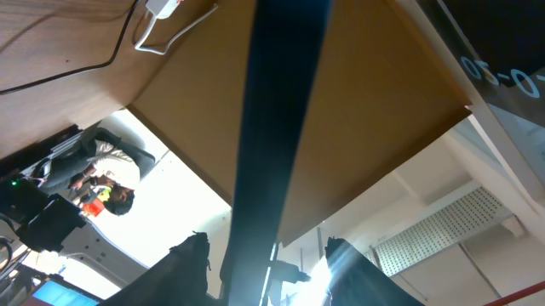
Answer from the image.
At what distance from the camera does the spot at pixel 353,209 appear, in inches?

126.6 inches

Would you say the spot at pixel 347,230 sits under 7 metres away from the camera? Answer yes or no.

yes

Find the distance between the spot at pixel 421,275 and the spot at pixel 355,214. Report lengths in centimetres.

88.4 centimetres

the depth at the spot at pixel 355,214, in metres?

3.238 metres

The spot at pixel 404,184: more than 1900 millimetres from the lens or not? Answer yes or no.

yes

